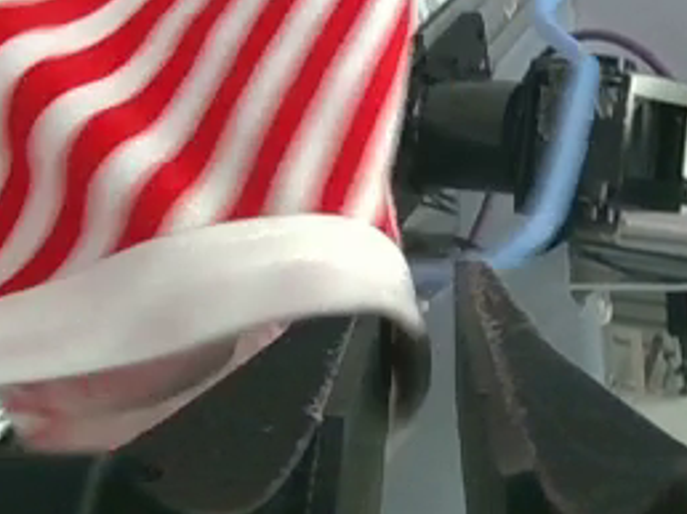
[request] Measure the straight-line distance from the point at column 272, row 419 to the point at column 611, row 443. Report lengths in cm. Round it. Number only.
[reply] 3
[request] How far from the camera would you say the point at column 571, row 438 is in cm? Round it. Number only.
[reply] 8
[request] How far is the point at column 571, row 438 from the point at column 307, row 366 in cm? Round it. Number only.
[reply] 3
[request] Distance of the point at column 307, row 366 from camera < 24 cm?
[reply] yes
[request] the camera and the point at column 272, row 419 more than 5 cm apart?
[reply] yes
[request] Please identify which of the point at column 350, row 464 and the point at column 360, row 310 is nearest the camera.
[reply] point at column 350, row 464
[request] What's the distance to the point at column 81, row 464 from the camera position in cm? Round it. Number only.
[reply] 4
